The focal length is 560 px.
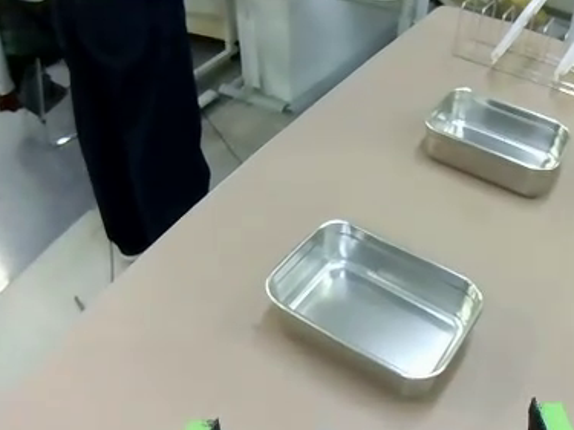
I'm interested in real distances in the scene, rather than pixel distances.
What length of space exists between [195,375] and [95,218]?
161.0cm

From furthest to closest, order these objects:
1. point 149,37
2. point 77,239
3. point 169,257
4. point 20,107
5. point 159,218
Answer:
point 20,107
point 77,239
point 159,218
point 149,37
point 169,257

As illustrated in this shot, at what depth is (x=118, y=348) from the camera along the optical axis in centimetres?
53.4

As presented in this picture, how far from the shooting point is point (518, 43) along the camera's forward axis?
990 mm

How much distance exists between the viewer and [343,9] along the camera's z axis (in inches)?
91.34

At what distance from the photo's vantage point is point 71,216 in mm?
2003

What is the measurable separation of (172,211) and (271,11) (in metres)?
1.088

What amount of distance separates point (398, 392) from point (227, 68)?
7.852ft

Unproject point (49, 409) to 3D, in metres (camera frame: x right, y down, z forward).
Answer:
(-0.236, 0.181, 0.486)

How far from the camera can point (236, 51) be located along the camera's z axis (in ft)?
8.643

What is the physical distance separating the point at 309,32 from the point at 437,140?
66.56 inches

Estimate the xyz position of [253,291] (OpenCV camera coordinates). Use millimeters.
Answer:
(-36, 79, 578)

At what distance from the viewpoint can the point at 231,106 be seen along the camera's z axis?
2.449 meters

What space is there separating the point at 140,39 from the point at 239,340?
32.23 inches

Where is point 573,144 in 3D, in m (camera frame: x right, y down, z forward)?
(0.423, -0.113, 0.750)

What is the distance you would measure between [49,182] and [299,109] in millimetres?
1117

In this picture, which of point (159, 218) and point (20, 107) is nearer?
point (159, 218)

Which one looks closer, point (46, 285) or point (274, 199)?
point (274, 199)

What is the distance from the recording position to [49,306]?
170.4 centimetres

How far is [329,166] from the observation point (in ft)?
2.374

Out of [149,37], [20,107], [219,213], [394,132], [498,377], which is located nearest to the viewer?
[498,377]

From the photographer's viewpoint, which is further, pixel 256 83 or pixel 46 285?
pixel 256 83

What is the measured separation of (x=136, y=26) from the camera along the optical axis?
1.110 meters
